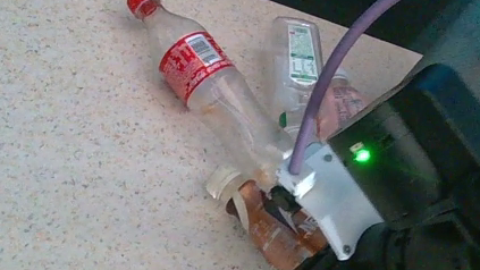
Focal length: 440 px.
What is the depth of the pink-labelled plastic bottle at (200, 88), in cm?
41.2
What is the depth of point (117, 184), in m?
0.38
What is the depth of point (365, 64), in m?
0.65
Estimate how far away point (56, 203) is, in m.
0.34
